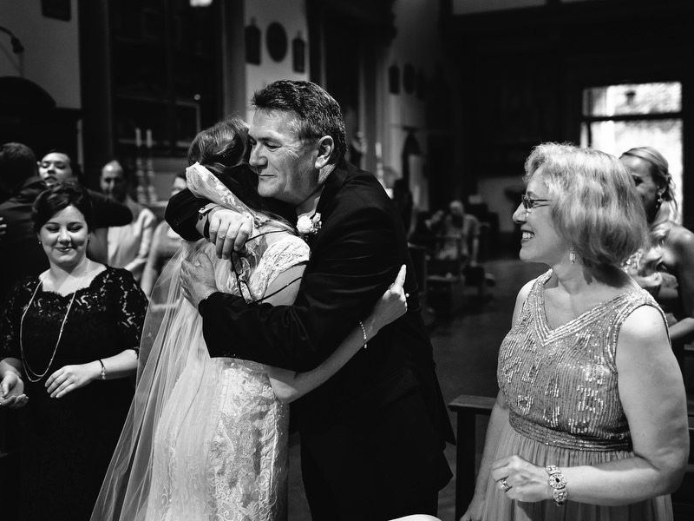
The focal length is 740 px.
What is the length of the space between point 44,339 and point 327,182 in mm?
1252

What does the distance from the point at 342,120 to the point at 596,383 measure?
863mm

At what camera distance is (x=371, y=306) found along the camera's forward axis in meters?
1.71

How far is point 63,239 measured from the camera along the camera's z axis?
2.49m

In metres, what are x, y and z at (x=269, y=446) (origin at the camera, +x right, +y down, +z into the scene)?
(-0.18, 0.44, 1.76)

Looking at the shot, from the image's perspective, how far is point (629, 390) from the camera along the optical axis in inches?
56.8

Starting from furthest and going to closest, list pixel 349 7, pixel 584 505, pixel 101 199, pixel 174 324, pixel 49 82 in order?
pixel 349 7, pixel 49 82, pixel 101 199, pixel 174 324, pixel 584 505

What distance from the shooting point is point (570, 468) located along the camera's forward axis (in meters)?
1.47

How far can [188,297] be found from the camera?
1.79 meters

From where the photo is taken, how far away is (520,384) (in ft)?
5.33

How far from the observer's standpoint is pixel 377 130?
13.7m

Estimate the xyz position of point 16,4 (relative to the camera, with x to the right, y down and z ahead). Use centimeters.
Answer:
(-301, -232, 672)

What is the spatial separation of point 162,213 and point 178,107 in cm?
177

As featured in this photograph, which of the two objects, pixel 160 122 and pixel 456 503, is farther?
pixel 160 122

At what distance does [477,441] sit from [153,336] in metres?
2.57

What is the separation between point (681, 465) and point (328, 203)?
94cm

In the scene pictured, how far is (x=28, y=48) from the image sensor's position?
6.84 m

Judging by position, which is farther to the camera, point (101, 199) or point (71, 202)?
point (101, 199)

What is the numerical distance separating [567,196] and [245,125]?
87cm

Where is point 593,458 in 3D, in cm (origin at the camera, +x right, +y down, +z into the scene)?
(51, 41, 153)

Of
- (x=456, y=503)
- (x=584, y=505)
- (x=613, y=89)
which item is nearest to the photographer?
(x=584, y=505)

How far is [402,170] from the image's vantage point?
14.4m
